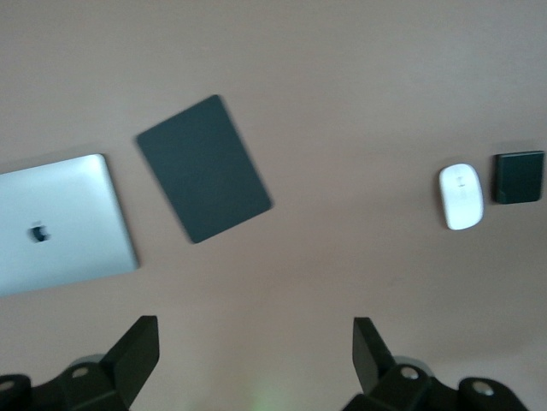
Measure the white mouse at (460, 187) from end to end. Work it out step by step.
Actual size ≈ 11.1 cm
Edge pixels: (456, 164), (468, 227)
Size in the image = √((468 - 456)² + (227 - 164)²) = 64 px
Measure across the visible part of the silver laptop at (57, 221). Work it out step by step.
Actual size ≈ 21.1 cm
Edge pixels: (46, 165), (69, 282)
Size in the image = √((69 - 46)² + (282 - 165)²) = 119 px
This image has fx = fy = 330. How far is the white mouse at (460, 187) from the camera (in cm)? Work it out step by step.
Distance from the camera = focal length · actual size / size in the image = 330 · 11.1 / 64 = 57.2 cm
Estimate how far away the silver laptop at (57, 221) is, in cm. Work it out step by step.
Distance from the camera = focal length · actual size / size in the image = 330 · 21.1 / 119 = 58.5 cm
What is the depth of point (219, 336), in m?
0.626
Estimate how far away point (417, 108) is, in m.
0.532
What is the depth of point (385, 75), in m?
0.522
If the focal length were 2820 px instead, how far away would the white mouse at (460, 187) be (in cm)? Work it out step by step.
Distance from the camera = focal length · actual size / size in the image = 2820 · 11.1 / 64 = 489.1 cm
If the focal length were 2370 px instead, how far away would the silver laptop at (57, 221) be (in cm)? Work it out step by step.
Distance from the camera = focal length · actual size / size in the image = 2370 · 21.1 / 119 = 420.2 cm
